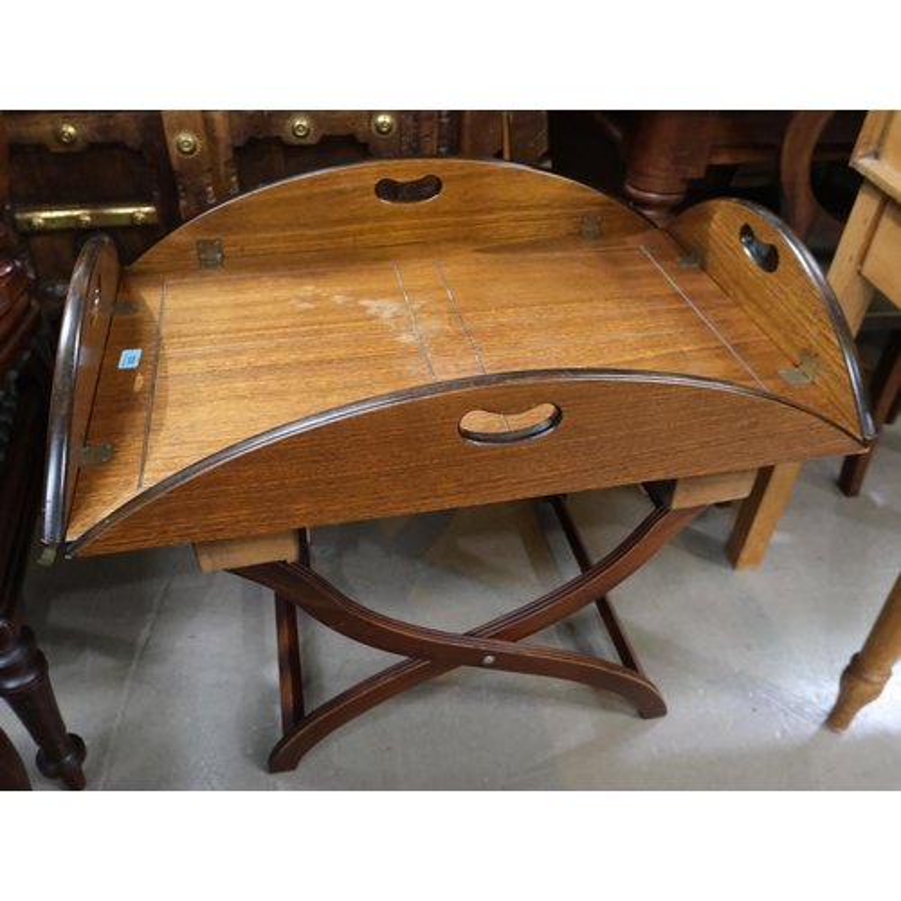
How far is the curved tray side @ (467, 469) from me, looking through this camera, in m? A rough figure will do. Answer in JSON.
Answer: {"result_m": 1.1}
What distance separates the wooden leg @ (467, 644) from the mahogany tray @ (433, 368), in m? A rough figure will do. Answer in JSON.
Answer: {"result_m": 0.3}
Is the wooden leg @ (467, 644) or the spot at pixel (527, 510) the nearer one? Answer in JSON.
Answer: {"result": "wooden leg @ (467, 644)"}
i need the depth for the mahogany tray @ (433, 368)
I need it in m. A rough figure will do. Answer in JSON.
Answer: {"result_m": 1.2}
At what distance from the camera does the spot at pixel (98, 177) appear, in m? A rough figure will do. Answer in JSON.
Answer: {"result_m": 1.5}
